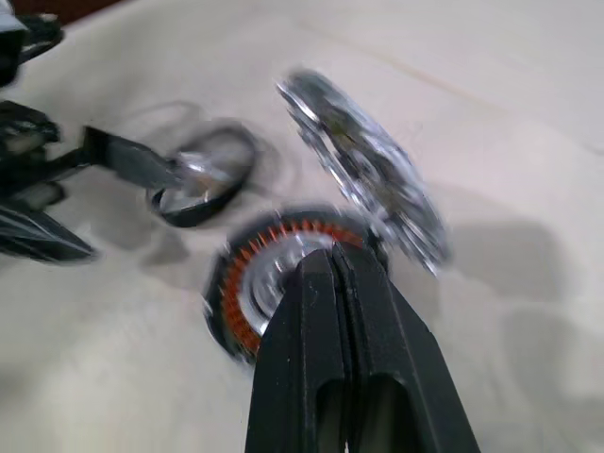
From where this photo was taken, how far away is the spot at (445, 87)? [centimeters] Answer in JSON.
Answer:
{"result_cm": 27.1}
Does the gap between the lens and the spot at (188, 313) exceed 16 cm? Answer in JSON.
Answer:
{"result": true}
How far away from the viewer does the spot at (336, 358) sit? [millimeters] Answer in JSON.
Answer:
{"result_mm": 61}
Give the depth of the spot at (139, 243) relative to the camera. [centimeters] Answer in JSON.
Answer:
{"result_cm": 23.9}
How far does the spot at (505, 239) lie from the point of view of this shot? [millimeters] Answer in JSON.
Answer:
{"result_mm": 191}
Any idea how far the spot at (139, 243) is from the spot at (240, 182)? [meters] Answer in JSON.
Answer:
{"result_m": 0.075}
